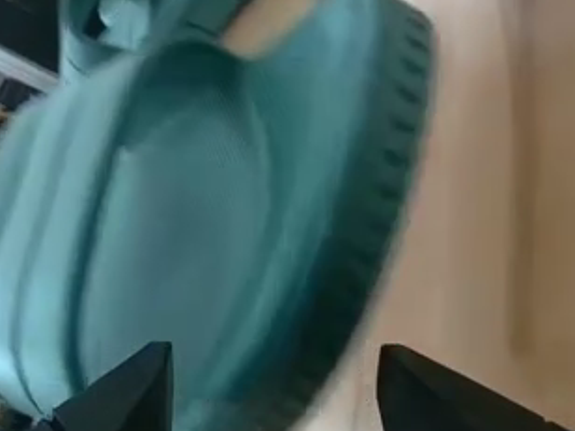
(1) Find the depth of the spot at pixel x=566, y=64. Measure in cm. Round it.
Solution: 32 cm
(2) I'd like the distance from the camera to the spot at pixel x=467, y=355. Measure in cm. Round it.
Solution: 29 cm
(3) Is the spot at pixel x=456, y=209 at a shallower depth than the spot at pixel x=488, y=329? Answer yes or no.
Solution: no
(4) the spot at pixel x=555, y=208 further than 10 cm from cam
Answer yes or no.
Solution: yes
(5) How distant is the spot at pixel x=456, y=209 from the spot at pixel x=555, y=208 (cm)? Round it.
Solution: 6 cm
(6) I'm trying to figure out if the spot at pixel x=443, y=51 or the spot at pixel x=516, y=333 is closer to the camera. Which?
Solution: the spot at pixel x=516, y=333
